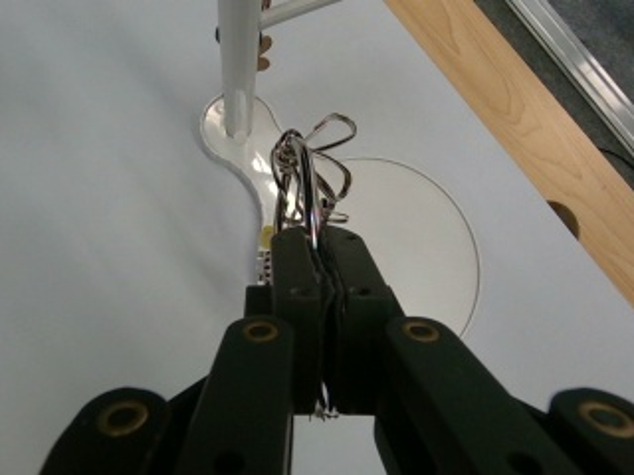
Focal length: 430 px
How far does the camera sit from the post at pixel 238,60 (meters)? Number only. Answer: 0.219
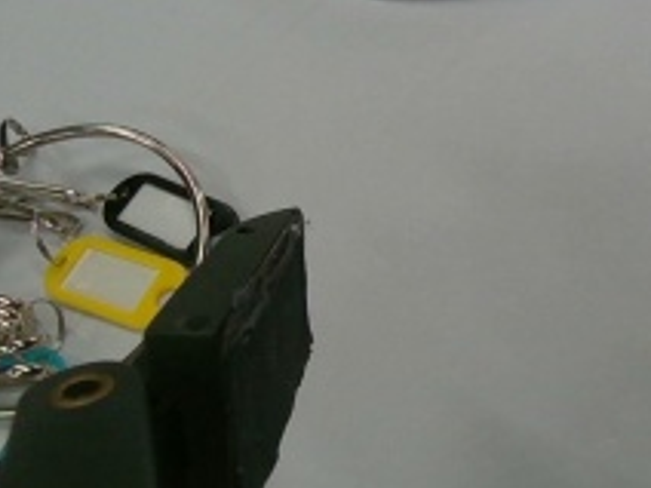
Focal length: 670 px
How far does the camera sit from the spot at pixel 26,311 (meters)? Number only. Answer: 0.202
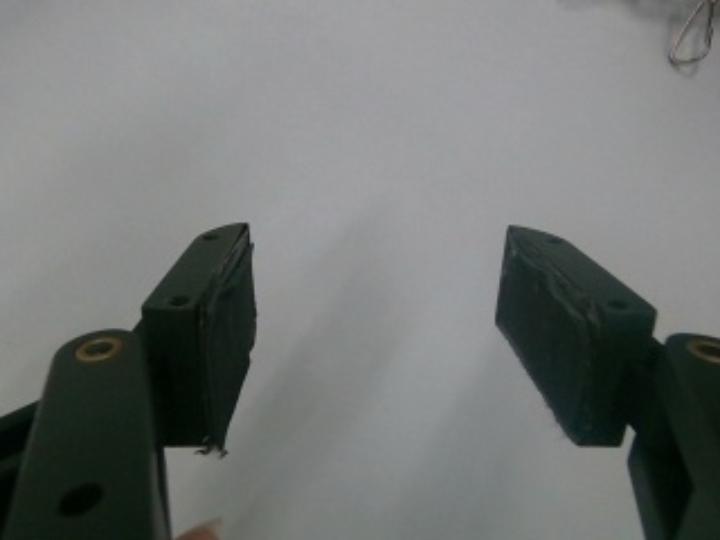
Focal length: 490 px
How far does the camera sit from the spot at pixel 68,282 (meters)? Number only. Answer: 0.149
